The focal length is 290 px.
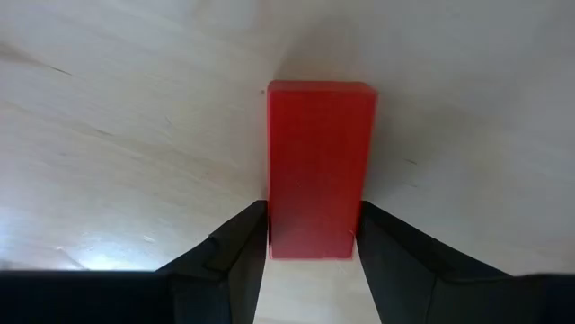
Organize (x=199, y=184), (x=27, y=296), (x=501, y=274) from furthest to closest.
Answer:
(x=199, y=184), (x=501, y=274), (x=27, y=296)

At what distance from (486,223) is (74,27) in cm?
16.0

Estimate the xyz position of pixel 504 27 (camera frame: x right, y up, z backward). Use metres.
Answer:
(0.065, 0.041, -0.087)

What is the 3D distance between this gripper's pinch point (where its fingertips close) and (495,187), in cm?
6.9

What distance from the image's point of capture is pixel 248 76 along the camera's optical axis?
0.092 metres

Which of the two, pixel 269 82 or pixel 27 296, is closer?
pixel 27 296

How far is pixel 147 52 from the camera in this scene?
88mm

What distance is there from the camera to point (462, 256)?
67 mm

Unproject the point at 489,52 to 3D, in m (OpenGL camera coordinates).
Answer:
(0.062, 0.035, -0.089)

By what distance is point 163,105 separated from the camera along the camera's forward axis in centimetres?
9.5

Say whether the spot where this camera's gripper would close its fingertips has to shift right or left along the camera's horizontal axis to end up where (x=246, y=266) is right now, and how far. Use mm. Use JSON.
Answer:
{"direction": "left", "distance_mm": 20}

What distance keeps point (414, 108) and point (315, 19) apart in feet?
0.142

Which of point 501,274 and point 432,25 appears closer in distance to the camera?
point 501,274

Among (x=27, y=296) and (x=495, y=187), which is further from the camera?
(x=495, y=187)

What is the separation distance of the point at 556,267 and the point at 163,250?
0.170 metres

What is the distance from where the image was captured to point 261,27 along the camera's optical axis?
8.6 cm

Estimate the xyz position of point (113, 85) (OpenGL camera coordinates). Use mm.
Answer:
(-56, 25, -92)

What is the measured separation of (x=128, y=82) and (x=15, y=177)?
0.059 metres

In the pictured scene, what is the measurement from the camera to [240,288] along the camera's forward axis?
63 mm

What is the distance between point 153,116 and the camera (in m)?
0.096

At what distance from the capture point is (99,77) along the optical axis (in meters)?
0.091

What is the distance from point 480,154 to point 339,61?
0.203ft

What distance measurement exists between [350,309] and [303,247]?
0.057 m

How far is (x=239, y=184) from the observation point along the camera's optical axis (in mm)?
107

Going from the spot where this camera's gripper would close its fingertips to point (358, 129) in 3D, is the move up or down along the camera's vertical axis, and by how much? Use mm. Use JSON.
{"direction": "up", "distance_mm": 29}

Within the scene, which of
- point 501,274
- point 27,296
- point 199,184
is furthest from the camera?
point 199,184

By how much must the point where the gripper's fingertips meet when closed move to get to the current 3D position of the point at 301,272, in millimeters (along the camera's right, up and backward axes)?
(-5, -28, -16)
